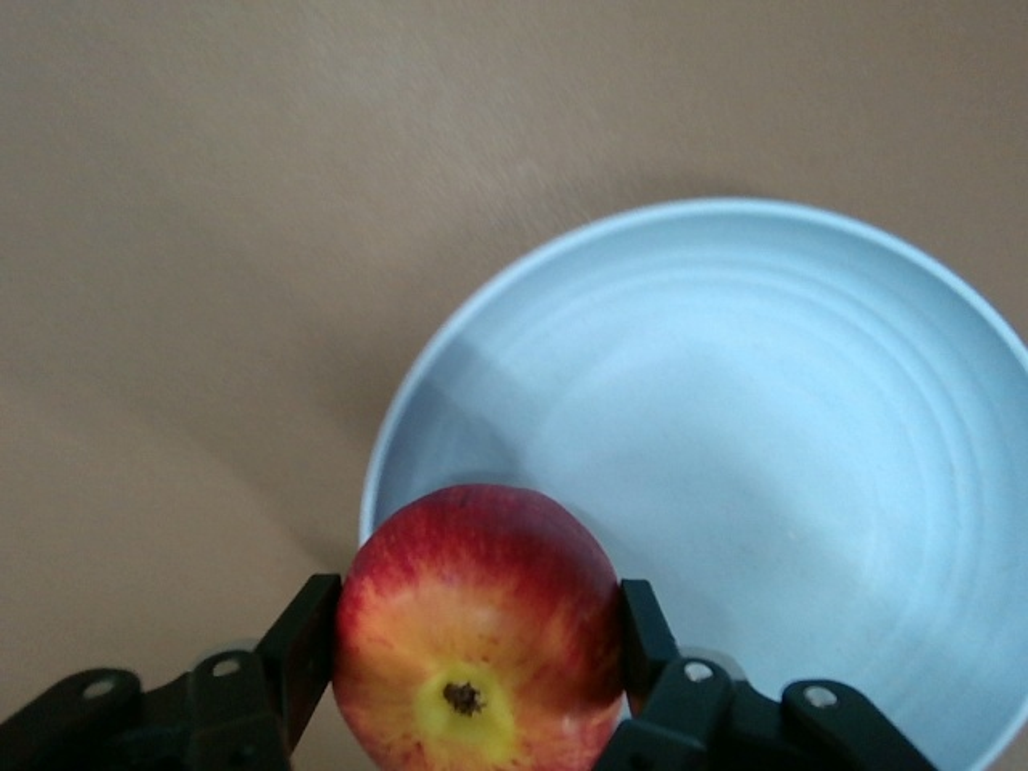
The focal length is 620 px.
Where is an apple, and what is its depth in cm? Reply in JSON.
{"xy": [479, 622], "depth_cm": 11.8}
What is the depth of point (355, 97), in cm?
18.5
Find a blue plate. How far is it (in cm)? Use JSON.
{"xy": [773, 402], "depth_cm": 18.4}
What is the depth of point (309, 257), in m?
0.192
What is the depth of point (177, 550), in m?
0.208
